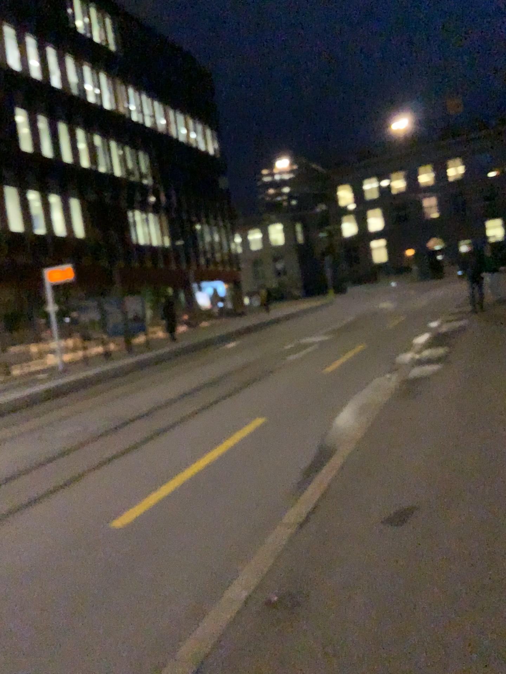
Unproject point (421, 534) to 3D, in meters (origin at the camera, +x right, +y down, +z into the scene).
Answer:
(0.94, 1.14, 3.16)

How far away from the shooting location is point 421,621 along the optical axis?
7.88 ft

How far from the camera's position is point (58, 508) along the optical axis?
15.6 ft

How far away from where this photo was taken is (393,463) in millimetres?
4383

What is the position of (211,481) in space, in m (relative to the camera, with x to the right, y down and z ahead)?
(-0.35, 1.31, 4.90)

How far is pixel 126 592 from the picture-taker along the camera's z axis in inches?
128

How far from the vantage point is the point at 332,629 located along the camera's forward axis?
2441 mm

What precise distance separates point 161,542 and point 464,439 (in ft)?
8.24

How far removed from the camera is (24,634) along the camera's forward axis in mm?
2963

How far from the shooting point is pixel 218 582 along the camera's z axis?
3.22 meters

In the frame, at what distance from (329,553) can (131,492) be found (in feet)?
7.60

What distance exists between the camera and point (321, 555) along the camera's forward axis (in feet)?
10.2

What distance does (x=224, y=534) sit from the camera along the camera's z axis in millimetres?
3826

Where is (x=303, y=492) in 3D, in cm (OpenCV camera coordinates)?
(38, 119, 418)
